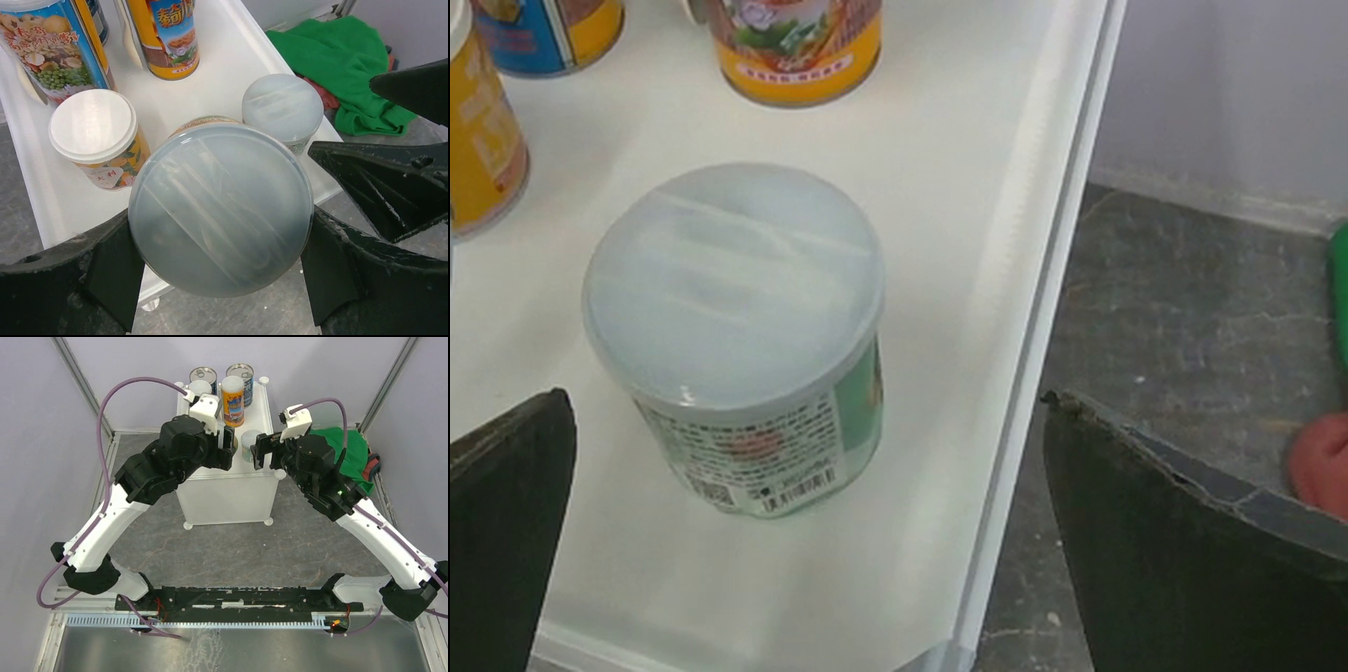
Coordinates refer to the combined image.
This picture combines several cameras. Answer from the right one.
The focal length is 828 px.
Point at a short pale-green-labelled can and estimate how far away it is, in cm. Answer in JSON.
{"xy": [736, 333], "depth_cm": 17.3}
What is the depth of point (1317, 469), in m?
0.503
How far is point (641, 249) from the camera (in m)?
0.187
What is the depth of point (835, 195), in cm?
18.9
